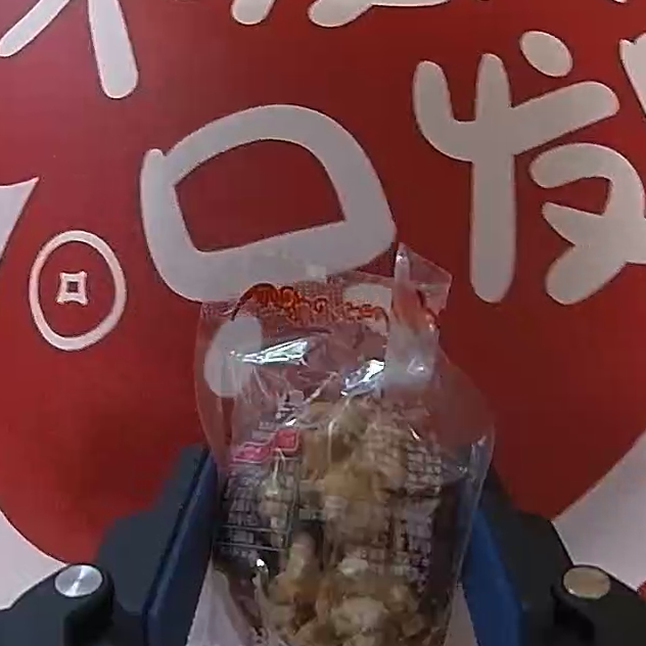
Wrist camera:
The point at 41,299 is 0.0 in above the table.
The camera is 5.2 in above the table.
